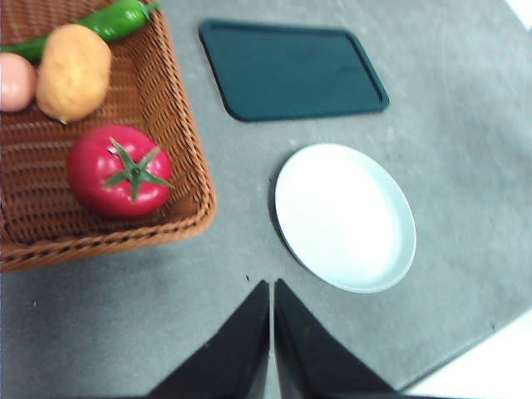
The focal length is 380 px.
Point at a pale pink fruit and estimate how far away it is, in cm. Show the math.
Pixel: (16, 81)
Endpoints: (18, 56), (18, 110)
Span in pixels = 110 − 56 = 54 px
Actual span ≈ 4.8 cm
Depth = focal length × actual span ÷ span in pixels = 380 × 4.8 ÷ 54 = 33.8 cm
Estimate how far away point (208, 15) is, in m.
0.526
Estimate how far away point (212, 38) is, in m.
0.506
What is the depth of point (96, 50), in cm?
34.3
